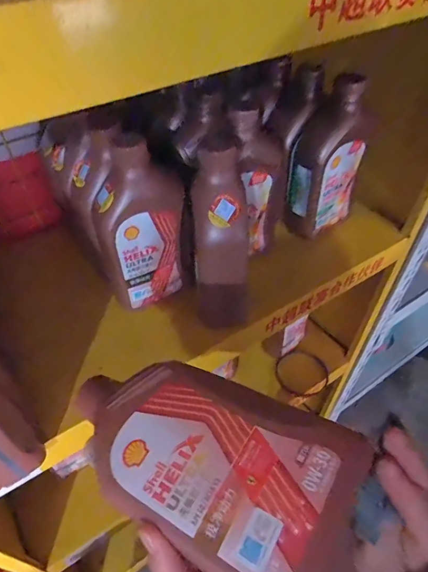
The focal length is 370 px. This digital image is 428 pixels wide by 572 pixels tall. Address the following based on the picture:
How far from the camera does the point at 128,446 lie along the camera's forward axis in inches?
9.26

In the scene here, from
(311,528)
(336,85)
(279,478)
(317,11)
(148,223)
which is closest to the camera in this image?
(311,528)

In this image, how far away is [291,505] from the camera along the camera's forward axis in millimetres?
187

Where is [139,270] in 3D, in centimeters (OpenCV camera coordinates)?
(-9.7, -1.7, 47.7)

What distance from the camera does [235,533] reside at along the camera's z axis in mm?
184

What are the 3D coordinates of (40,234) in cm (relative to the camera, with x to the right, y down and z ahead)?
(-27.6, -7.8, 58.3)

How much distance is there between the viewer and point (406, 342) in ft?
5.080

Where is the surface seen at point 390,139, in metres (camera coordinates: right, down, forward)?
(0.278, -0.227, 0.638)

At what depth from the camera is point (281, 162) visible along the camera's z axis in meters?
0.605

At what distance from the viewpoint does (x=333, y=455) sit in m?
0.203

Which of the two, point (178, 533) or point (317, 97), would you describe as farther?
point (317, 97)

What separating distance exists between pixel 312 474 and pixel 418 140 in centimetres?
59.1

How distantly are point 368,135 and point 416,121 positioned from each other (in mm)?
74

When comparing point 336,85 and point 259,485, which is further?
point 336,85

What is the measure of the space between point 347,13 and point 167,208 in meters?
0.241

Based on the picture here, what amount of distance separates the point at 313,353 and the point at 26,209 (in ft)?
2.275

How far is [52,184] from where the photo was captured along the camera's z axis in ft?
1.921

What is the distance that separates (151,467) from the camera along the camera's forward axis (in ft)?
0.728

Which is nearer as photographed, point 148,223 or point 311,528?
point 311,528

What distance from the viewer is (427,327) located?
61.86 inches

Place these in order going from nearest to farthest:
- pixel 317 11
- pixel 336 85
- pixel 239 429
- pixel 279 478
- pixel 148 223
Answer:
1. pixel 279 478
2. pixel 239 429
3. pixel 317 11
4. pixel 148 223
5. pixel 336 85

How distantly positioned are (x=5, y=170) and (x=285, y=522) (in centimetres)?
57.7

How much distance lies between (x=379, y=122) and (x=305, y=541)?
24.14 inches
